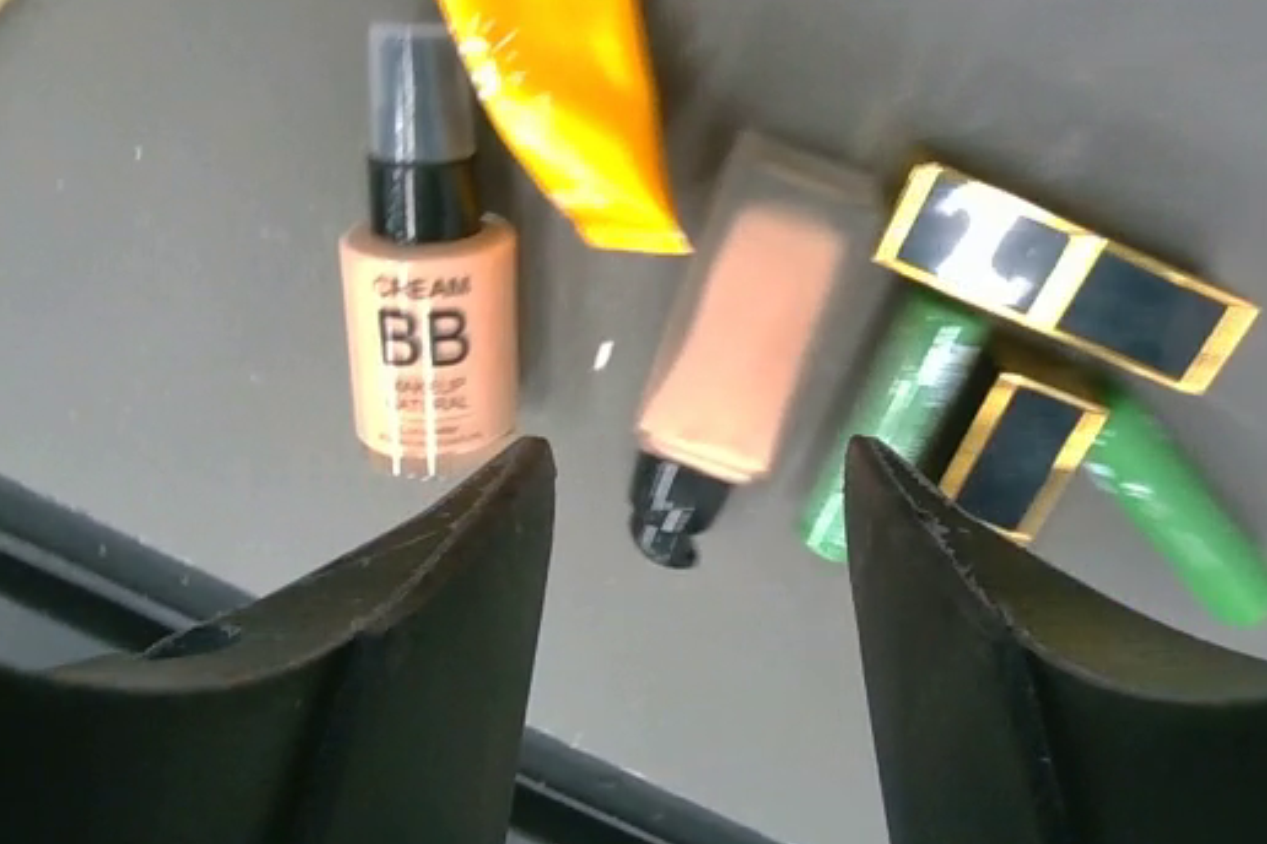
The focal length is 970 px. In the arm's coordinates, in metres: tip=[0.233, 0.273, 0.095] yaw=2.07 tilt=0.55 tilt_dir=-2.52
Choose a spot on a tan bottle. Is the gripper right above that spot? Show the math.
Tan bottle: at (747, 320)
Going straight down, the gripper lands at: (721, 339)
Error right in the picture ≈ 0.006 m
Error up in the picture ≈ 0.005 m
Picture right, in the arm's axes = (cos(yaw), sin(yaw)) = (cos(2.07), sin(2.07)) = (-0.479, 0.878)
Picture up, in the arm's axes = (-sin(yaw), cos(yaw)) = (-0.878, -0.479)
Move = error right × picture right + error up × picture up = 0.006 × (-0.479, 0.878) + 0.005 × (-0.878, -0.479) = (-0.007, 0.003) m
Goal = tip + move = (0.233, 0.273) + (-0.007, 0.003) = (0.226, 0.276) m
Length of the move = √((-0.007)² + 0.003²) = 0.008 m
Lined up (within 0.02 m)? 0.008 < 0.02, so yes
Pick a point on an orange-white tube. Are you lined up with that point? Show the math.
Orange-white tube: at (538, 35)
Going straight down, the gripper lands at: (721, 339)
Error right in the picture ≈ -0.035 m
Error up in the picture ≈ 0.060 m
Picture right, in the arm's axes = (cos(yaw), sin(yaw)) = (cos(2.07), sin(2.07)) = (-0.479, 0.878)
Picture up, in the arm's axes = (-sin(yaw), cos(yaw)) = (-0.878, -0.479)
Move = error right × picture right + error up × picture up = -0.035 × (-0.479, 0.878) + 0.060 × (-0.878, -0.479) = (-0.036, -0.059) m
Goal = tip + move = (0.233, 0.273) + (-0.036, -0.059) = (0.197, 0.214) m
Length of the move = √((-0.036)² + (-0.059)²) = 0.069 m
Lined up (within 0.02 m)? 0.069 ≥ 0.02, so no
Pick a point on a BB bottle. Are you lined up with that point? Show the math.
BB bottle: at (428, 329)
Going straight down, the gripper lands at: (721, 339)
Error right in the picture ≈ -0.060 m
Error up in the picture ≈ 0.002 m
Picture right, in the arm's axes = (cos(yaw), sin(yaw)) = (cos(2.07), sin(2.07)) = (-0.479, 0.878)
Picture up, in the arm's axes = (-sin(yaw), cos(yaw)) = (-0.878, -0.479)
Move = error right × picture right + error up × picture up = -0.060 × (-0.479, 0.878) + 0.002 × (-0.878, -0.479) = (0.027, -0.054) m
Goal = tip + move = (0.233, 0.273) + (0.027, -0.054) = (0.260, 0.219) m
Length of the move = √(0.027² + (-0.054)²) = 0.060 m
Lined up (within 0.02 m)? 0.060 ≥ 0.02, so no
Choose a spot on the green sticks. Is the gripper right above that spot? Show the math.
Green sticks: at (1179, 514)
Going straight down, the gripper lands at: (721, 339)
Error right in the picture ≈ 0.106 m
Error up in the picture ≈ -0.045 m
Picture right, in the arm's axes = (cos(yaw), sin(yaw)) = (cos(2.07), sin(2.07)) = (-0.479, 0.878)
Picture up, in the arm's axes = (-sin(yaw), cos(yaw)) = (-0.878, -0.479)
Move = error right × picture right + error up × picture up = 0.106 × (-0.479, 0.878) + (-0.045) × (-0.878, -0.479) = (-0.011, 0.115) m
Goal = tip + move = (0.233, 0.273) + (-0.011, 0.115) = (0.222, 0.388) m
Length of the move = √((-0.011)² + 0.115²) = 0.116 m
Lined up (within 0.02 m)? 0.116 ≥ 0.02, so no
